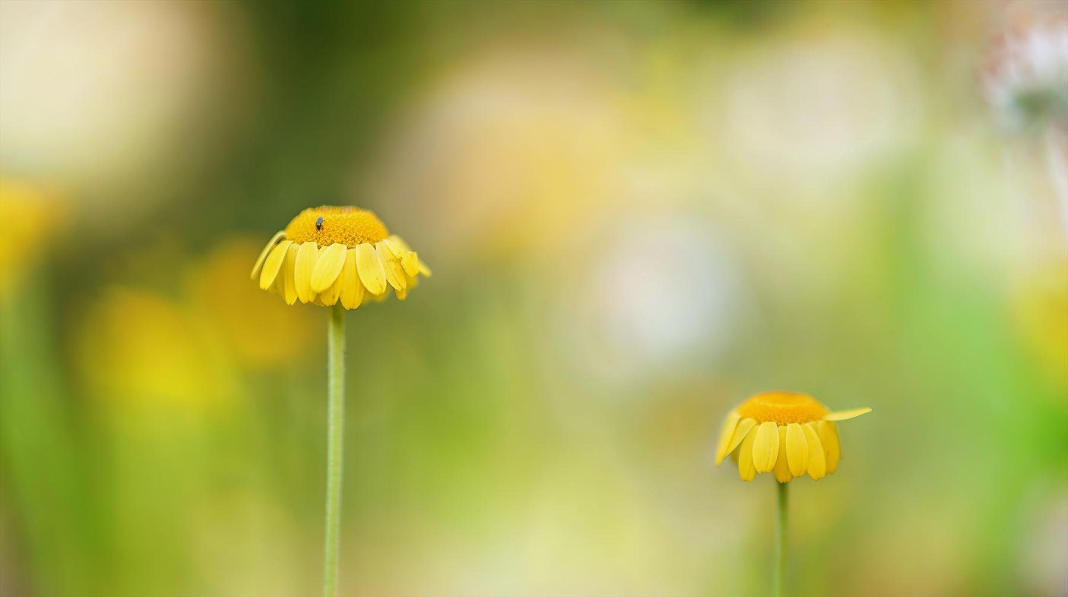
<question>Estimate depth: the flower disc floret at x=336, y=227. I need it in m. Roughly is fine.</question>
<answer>0.15 m.</answer>
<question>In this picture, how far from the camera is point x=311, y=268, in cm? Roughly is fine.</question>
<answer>The depth is 15 cm.</answer>
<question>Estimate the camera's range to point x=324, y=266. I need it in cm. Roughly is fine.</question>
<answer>I'd say 14 cm.</answer>
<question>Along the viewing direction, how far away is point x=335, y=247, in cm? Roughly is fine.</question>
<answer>I'd say 15 cm.</answer>
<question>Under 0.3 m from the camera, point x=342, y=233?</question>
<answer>yes</answer>
